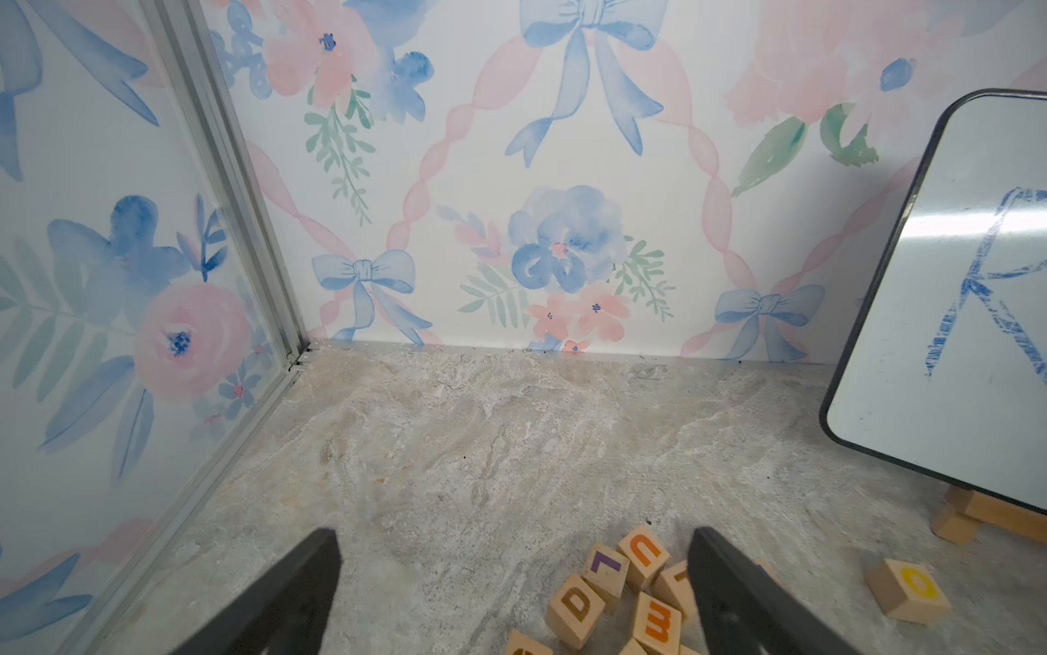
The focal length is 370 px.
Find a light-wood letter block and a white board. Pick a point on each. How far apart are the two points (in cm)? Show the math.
Light-wood letter block: pixel (649, 555), depth ≈ 28.8 cm
White board: pixel (936, 399), depth ≈ 32.6 cm
Difference across the image ≈ 29.1 cm
Depth difference = 32.6 − 28.8 = 3.8 cm
Total distance = √(difference across the image² + depth difference²) = √(29.1² + 3.8²) = 29.3 cm
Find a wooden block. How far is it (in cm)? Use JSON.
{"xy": [907, 592], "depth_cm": 27.4}
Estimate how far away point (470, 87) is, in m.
0.40
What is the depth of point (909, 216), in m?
0.32
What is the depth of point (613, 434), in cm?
42.2
